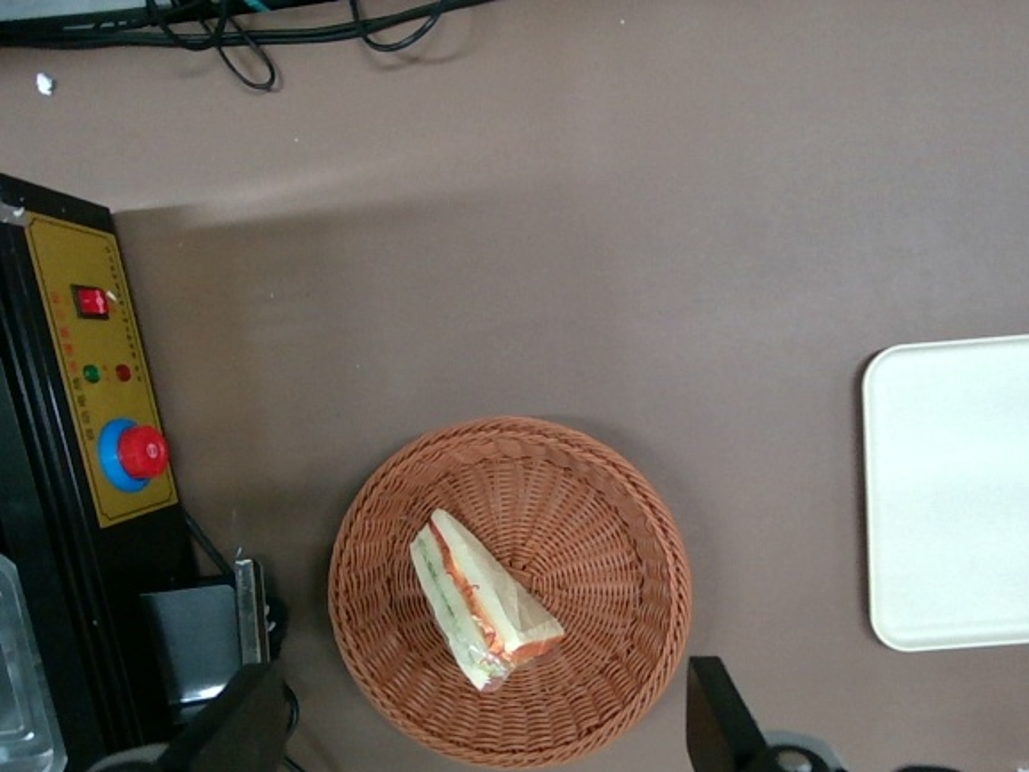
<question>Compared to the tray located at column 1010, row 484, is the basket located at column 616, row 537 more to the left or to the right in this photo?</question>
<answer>left</answer>
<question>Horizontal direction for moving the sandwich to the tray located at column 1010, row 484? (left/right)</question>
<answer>right</answer>
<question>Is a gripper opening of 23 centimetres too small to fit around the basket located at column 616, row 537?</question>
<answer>yes</answer>
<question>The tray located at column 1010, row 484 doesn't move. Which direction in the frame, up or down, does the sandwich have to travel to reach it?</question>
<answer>up</answer>
